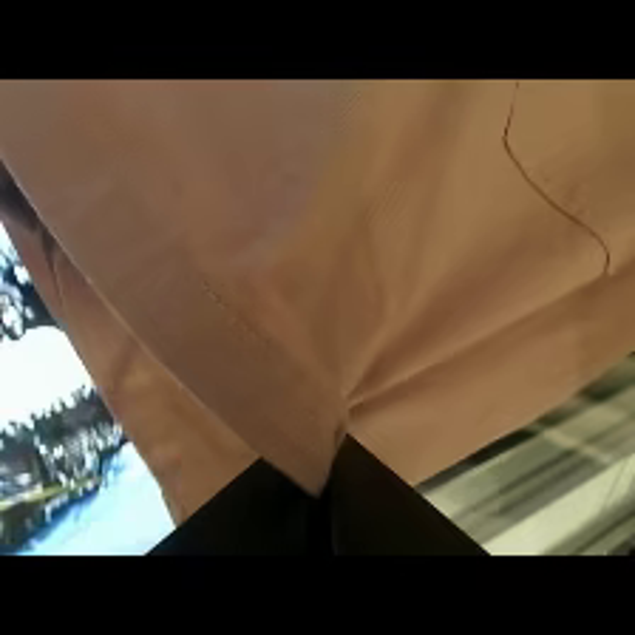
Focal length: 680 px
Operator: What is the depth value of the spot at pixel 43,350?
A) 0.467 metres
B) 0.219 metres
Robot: B)
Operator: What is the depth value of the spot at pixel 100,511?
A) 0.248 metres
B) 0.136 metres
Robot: A)
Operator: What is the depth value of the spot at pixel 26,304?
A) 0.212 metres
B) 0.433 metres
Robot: A)
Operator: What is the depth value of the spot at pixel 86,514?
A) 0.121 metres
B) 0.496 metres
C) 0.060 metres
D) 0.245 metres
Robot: D)
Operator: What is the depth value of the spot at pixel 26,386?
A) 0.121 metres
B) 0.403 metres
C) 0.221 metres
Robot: C)
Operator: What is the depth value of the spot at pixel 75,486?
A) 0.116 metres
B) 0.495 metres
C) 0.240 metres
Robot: C)
